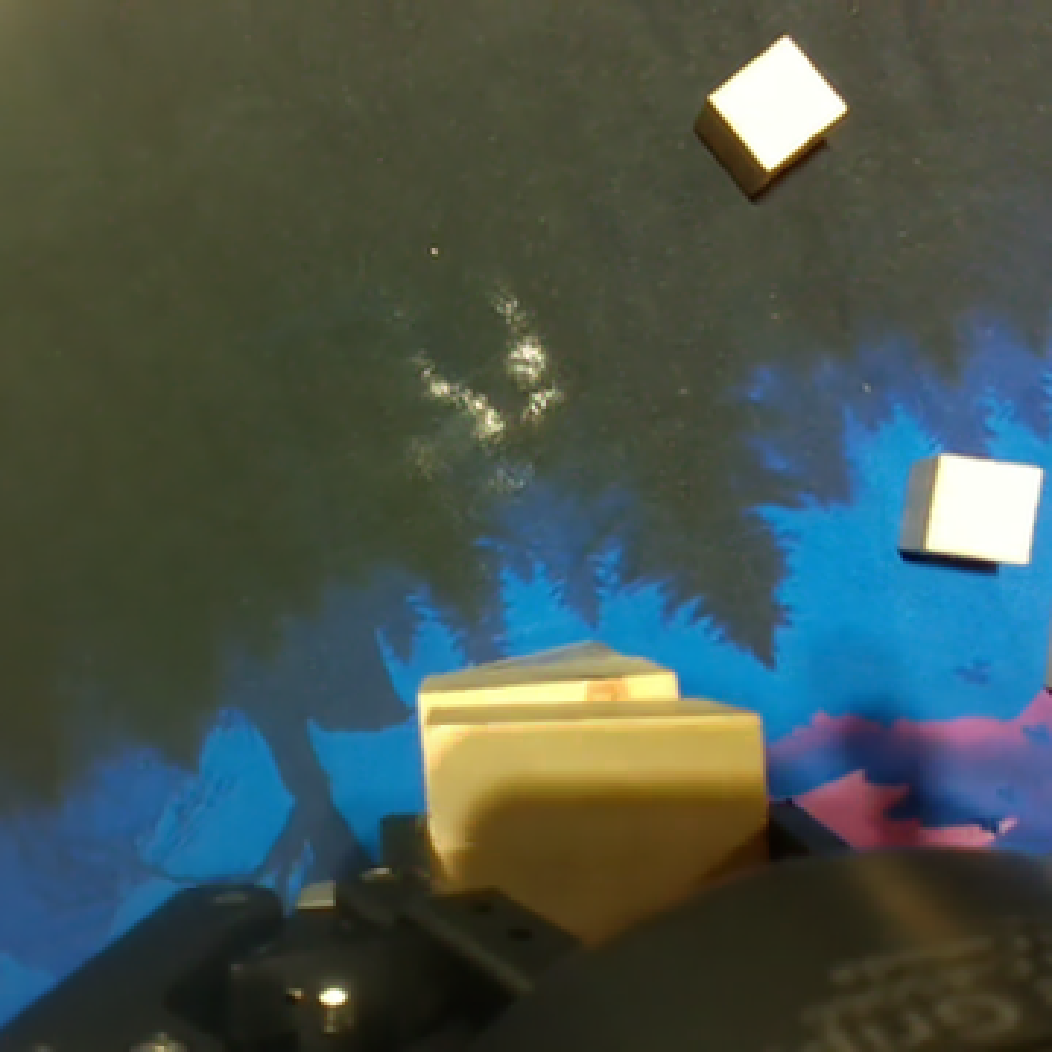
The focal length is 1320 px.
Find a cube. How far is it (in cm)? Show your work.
Position in the image: (974, 495)
Edge pixels: (964, 558), (978, 457)
Apparent size = √((978 - 964)² + (558 - 457)²) = 102 px
Physical size ≈ 3.1 cm
Depth = focal length × physical size / apparent size = 1320 × 3.1 / 102 = 40.1 cm
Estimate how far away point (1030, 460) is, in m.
0.427
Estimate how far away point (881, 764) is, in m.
0.430
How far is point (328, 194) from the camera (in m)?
0.447
